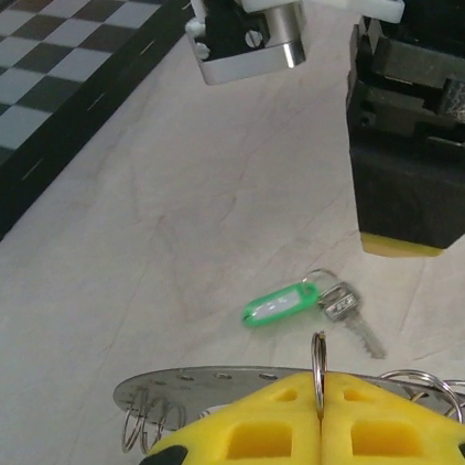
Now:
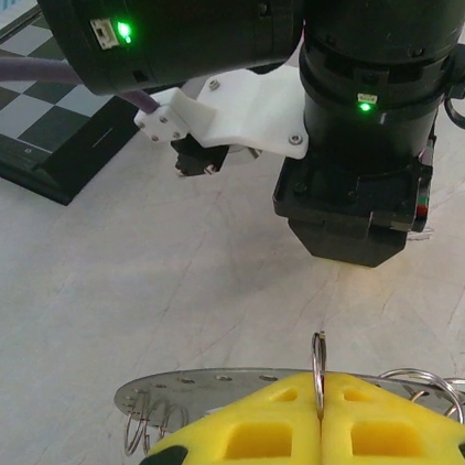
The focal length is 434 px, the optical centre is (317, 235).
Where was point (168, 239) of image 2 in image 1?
[109, 271]
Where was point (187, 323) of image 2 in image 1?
[134, 357]
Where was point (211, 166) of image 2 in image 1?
moved
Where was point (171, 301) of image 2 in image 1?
[115, 336]
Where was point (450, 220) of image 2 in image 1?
hidden
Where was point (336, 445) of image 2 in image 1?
on the gripper
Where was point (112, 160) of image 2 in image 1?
[46, 192]
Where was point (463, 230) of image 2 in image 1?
hidden
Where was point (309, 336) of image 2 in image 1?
[261, 358]
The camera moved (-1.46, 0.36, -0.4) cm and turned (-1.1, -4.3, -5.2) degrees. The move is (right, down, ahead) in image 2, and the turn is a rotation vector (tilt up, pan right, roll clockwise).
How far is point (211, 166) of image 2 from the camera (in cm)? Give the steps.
In image 1: it moved, so can't triangulate
Depth ≈ 21.6 cm
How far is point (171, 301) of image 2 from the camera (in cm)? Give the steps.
In image 1: (115, 336)
Lens distortion: small
Corrected for the turn = (115, 336) rotated by (1.1, 4.3, 5.2) degrees = (146, 308)
Shift in x = 146 - 171 = -25 px
Pixels from centre = 146 - 317 = -171 px
Depth = (focal length · move right - pixels from centre · move ahead) / shift = (434 · (-1.46) - (-171) · (-0.4)) / (-25) = (-633.64 - 68.4) / (-25) = -702.04 / (-25) = 28.1 cm
